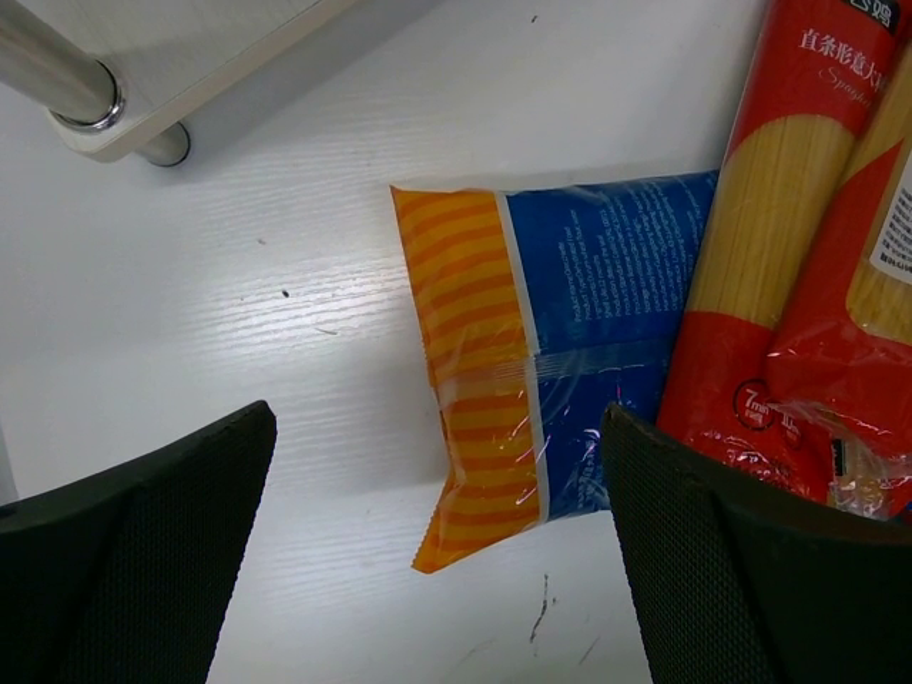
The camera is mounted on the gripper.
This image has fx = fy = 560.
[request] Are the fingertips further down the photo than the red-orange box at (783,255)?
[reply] Yes.
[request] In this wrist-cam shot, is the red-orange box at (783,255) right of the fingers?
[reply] Yes.
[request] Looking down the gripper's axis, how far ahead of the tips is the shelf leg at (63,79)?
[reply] About 4.4 in.
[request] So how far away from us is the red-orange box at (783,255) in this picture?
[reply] About 9.3 in.
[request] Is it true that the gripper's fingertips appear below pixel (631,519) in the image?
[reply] No.
